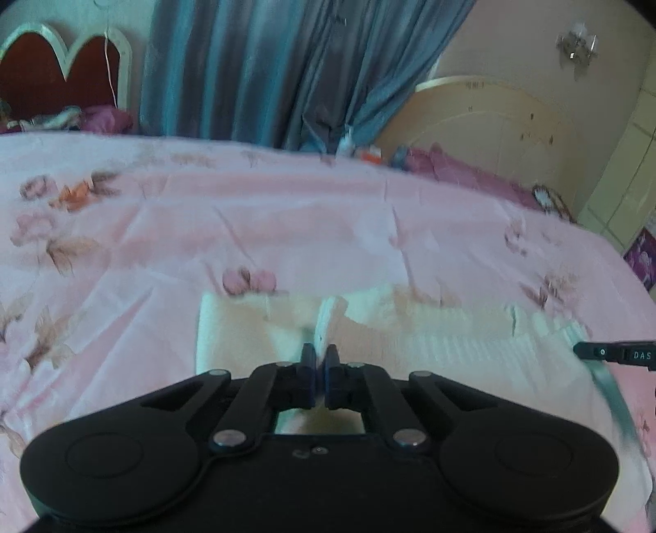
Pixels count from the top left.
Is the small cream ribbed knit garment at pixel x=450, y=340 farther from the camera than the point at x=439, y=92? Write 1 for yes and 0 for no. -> 0
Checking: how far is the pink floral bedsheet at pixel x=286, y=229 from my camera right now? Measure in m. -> 0.257 m, roughly.
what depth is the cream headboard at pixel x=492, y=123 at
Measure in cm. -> About 135.3 cm from the camera.
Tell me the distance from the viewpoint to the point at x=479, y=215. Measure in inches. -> About 15.9 in.
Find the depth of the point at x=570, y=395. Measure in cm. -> 18.9 cm or so.
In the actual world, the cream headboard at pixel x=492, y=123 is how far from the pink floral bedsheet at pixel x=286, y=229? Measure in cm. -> About 169.5 cm apart.
